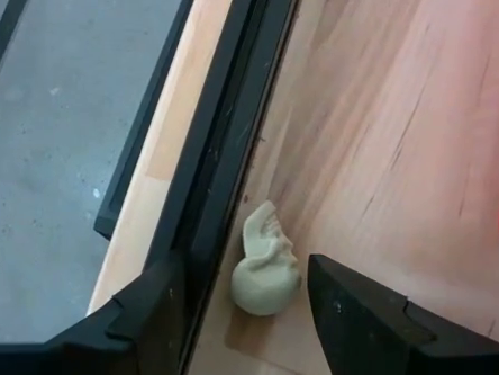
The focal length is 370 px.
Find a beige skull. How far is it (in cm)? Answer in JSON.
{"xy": [264, 274], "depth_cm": 10.4}
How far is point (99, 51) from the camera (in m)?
1.10
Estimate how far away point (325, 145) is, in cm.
11.9
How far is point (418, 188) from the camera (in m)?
0.11
